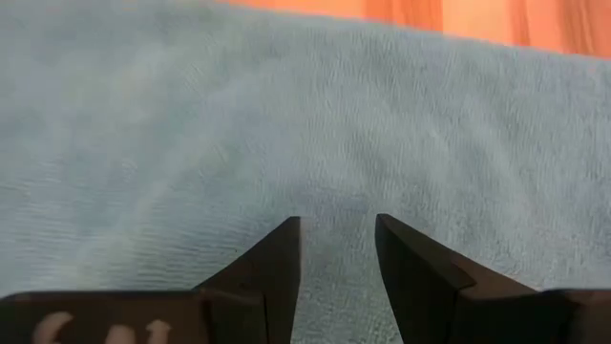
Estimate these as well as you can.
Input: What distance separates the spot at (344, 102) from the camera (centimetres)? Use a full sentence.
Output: Relative to the camera, the spot at (344, 102) sits at a depth of 13.7 cm.
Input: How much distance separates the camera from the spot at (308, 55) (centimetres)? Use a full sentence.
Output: From where the picture was taken, the spot at (308, 55) is about 14.2 cm away.
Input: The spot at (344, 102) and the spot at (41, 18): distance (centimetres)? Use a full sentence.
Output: The actual distance between the spot at (344, 102) and the spot at (41, 18) is close to 14.4 cm.
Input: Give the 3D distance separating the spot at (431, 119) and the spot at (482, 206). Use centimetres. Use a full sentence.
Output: The direct distance between the spot at (431, 119) and the spot at (482, 206) works out to 4.3 cm.
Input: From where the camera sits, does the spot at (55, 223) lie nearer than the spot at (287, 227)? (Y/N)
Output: N
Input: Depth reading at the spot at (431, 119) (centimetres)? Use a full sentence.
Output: From the lens, the spot at (431, 119) is about 13.6 cm away.
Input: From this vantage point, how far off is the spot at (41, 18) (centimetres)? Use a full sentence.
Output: The camera sees the spot at (41, 18) at a depth of 14.0 cm.
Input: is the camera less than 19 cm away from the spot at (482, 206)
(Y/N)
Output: Y
